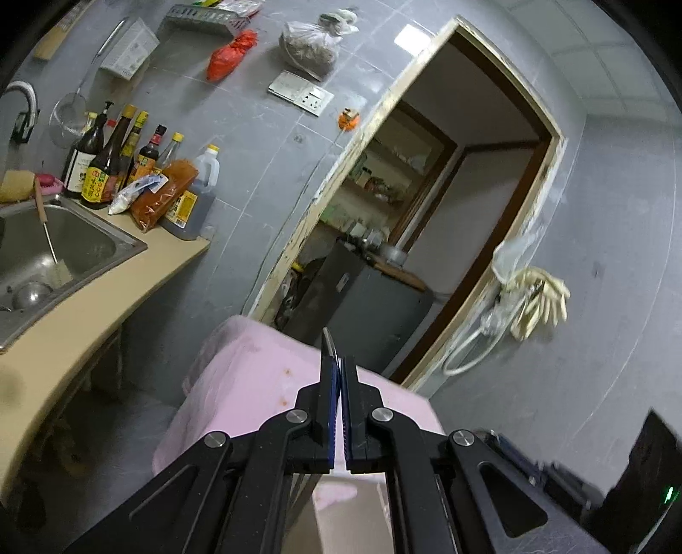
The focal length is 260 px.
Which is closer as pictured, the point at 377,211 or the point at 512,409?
the point at 512,409

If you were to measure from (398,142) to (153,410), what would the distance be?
2.370 m

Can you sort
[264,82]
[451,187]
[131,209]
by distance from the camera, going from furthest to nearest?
[451,187]
[264,82]
[131,209]

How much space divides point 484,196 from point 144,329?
1832 mm

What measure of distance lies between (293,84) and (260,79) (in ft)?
0.322

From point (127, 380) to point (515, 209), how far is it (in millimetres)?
1795

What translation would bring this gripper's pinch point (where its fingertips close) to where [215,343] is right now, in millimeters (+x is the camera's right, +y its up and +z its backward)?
(-251, -60, -366)

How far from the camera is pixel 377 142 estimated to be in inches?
70.15

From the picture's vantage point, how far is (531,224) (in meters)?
0.832

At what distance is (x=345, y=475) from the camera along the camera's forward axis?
0.151 meters

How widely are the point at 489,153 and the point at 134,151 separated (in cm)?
197.8

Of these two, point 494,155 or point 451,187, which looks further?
point 451,187

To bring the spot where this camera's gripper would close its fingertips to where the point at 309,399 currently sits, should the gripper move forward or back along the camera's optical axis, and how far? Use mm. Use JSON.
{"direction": "back", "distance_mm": 39}

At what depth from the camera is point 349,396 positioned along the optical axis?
0.091m

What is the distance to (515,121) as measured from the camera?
1028 millimetres

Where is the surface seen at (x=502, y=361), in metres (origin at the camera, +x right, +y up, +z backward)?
(0.625, -0.241, -0.833)

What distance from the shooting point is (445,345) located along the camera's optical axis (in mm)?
982

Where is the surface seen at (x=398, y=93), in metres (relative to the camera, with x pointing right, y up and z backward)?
(0.187, 0.618, -0.600)

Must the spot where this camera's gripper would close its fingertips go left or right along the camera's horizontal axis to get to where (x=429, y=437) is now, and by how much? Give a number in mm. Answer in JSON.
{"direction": "right", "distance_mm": 29}

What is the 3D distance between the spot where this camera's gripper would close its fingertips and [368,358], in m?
1.319

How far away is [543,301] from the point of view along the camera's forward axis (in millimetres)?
705

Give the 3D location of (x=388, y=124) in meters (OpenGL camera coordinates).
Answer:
(0.414, 1.402, -1.764)

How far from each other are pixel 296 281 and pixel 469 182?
4.627 feet

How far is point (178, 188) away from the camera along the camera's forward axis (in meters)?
0.507

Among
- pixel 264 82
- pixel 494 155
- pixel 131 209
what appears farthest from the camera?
pixel 494 155

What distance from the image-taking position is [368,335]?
1336 millimetres

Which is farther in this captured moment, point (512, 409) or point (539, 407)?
point (512, 409)
